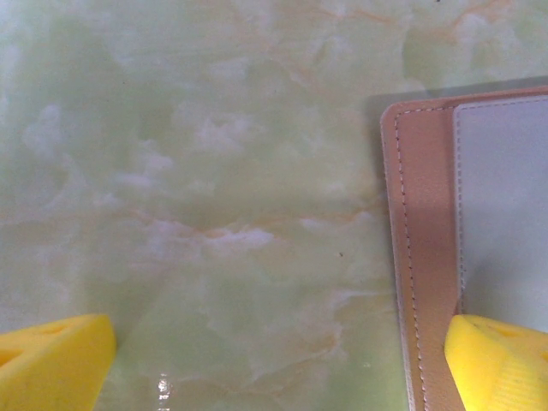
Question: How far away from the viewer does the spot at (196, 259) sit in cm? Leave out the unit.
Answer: 9.6

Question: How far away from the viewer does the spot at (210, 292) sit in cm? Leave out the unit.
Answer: 9.6

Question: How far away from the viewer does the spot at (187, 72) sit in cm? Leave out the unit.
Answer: 9.7

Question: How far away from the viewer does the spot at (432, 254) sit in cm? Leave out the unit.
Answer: 9.4

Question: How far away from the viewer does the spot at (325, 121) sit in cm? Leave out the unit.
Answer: 9.7

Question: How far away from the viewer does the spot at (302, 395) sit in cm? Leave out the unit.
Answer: 9.6

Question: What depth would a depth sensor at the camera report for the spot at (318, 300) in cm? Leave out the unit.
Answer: 9.6

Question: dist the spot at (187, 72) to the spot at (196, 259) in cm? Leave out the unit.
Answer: 5.4

